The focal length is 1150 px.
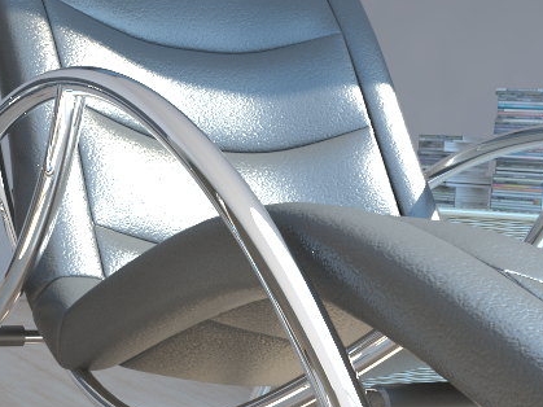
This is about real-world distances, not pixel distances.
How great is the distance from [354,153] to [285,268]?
101cm

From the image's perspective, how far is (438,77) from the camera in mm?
4256

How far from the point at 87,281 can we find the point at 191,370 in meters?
0.17

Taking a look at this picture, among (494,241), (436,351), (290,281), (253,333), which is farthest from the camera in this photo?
(253,333)

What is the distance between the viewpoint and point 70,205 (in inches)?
59.2

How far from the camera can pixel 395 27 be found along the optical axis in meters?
4.50

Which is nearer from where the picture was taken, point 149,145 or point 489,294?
point 489,294

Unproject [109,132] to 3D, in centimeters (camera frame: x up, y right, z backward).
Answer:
(10, -23, -163)

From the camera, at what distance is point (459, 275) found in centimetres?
77

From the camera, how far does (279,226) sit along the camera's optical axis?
0.91 metres

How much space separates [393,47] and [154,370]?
128 inches

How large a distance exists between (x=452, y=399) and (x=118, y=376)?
2.29 m

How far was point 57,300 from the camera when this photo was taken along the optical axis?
1.39 m

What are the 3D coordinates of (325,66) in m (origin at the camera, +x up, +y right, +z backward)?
(0.22, 0.09, -1.91)

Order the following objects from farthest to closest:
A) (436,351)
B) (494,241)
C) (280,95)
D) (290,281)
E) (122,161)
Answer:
1. (280,95)
2. (122,161)
3. (494,241)
4. (290,281)
5. (436,351)

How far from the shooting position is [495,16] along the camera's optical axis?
158 inches

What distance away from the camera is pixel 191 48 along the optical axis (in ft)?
6.11

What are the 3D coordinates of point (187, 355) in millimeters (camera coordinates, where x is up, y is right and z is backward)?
(-178, -98, -1334)

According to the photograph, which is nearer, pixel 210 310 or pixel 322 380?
pixel 322 380

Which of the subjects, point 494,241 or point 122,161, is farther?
point 122,161

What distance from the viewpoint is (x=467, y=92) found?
4.11 m

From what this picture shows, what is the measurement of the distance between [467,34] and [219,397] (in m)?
1.88

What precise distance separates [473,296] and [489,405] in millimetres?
75
